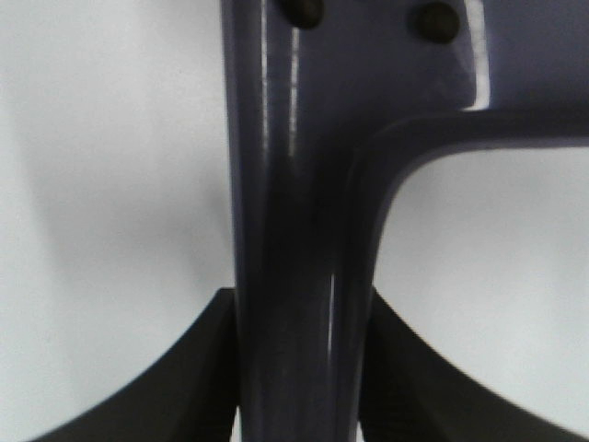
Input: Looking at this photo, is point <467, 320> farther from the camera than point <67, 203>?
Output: yes
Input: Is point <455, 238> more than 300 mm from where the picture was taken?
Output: no
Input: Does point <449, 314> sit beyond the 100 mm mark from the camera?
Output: yes
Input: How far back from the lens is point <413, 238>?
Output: Approximately 155 mm.
